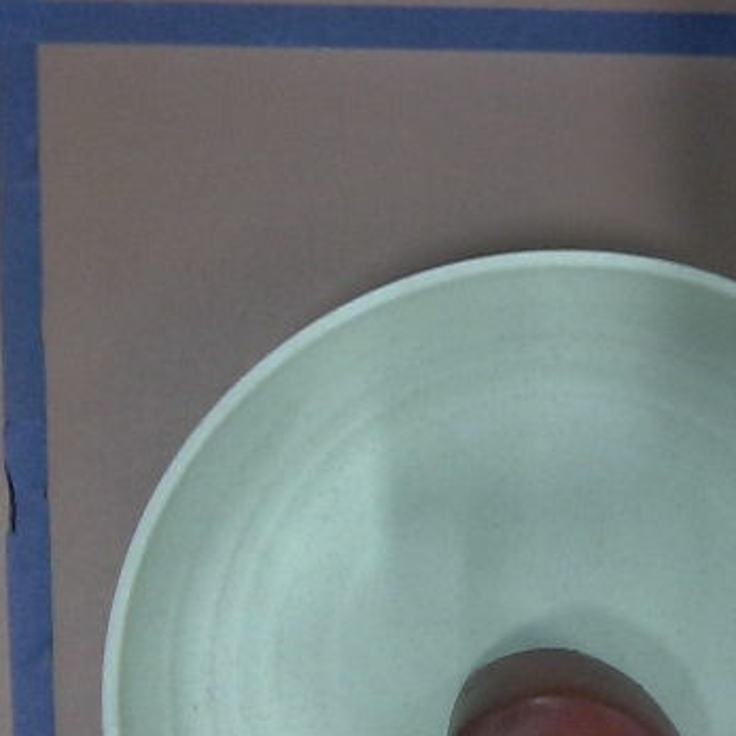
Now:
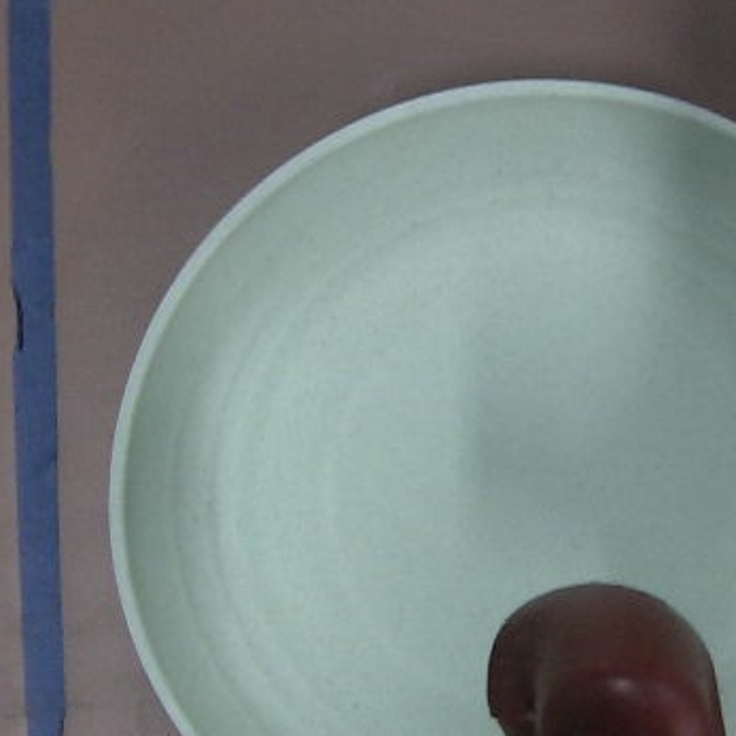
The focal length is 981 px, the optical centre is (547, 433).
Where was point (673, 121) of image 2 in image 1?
[679, 283]
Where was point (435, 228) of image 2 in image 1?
[438, 394]
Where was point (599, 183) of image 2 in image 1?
[605, 342]
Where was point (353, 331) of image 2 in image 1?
[355, 503]
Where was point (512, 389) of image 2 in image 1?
[523, 555]
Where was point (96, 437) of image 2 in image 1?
[93, 621]
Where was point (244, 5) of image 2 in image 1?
[238, 178]
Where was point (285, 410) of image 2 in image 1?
[286, 588]
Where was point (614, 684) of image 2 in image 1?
moved
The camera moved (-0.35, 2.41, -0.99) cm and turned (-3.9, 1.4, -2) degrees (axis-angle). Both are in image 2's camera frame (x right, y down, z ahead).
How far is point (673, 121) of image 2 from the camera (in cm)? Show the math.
In image 1: (679, 283)
Lens distortion: small
Without the rotation = (679, 283) rotated by (3.9, -1.4, 2) degrees = (663, 219)
Parallax in y = 219 − 121 = 98 px
Pixels from centre = 219 − 433 = -214 px
Depth = (focal length × move down − pixels from centre × move ahead) ÷ parallax = (981 × 2.41 − (-214) × (-0.99)) ÷ 98 = (2364.21 − 211.86) ÷ 98 = 2152.35 ÷ 98 = 22.0 cm
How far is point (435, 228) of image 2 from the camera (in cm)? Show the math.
In image 1: (438, 394)
Lens distortion: small
Without the rotation = (438, 394) rotated by (3.9, -1.4, 2) degrees = (416, 322)
Parallax in y = 322 − 228 = 94 px
Pixels from centre = 322 − 433 = -111 px
Depth = (focal length × move down − pixels from centre × move ahead) ÷ parallax = (981 × 2.41 − (-111) × (-0.99)) ÷ 94 = (2364.21 − 109.89) ÷ 94 = 2254.32 ÷ 94 = 24.0 cm
